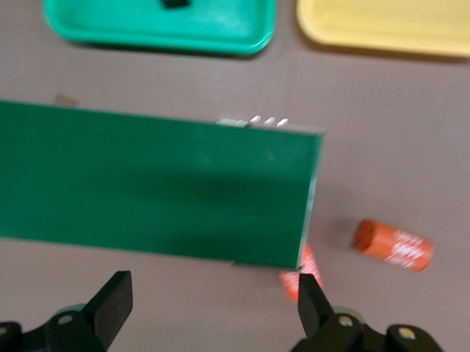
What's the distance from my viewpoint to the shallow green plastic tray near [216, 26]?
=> 33.2 cm
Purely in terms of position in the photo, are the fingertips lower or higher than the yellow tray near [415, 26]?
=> lower
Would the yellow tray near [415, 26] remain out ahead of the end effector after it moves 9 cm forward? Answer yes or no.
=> yes
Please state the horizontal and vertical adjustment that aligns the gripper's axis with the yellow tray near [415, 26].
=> 22.3 cm right and 21.8 cm up
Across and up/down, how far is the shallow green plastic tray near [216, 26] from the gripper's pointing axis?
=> 1.2 cm left and 21.7 cm up
